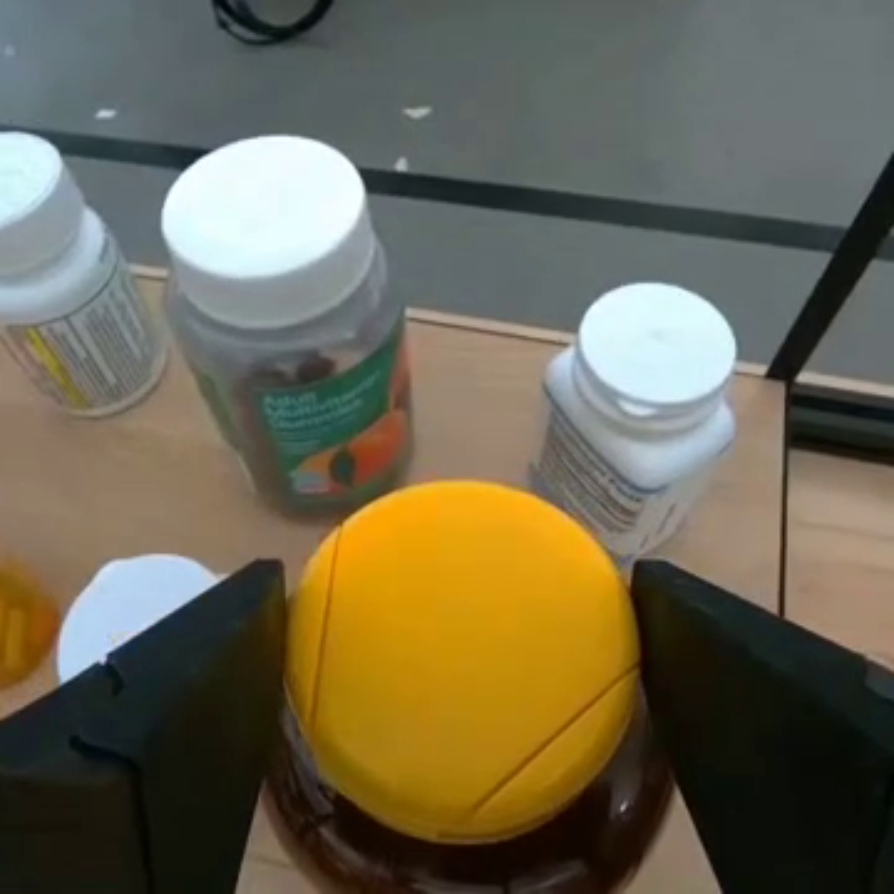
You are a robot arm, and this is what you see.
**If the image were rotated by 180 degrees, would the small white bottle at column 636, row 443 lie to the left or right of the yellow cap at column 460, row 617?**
left

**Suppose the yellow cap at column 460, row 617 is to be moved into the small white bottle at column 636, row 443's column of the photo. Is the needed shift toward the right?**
yes

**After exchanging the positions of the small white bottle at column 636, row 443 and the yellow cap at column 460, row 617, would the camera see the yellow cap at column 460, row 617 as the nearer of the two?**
no

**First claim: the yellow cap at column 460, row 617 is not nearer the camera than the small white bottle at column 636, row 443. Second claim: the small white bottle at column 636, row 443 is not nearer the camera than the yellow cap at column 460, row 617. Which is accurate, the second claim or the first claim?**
the second claim

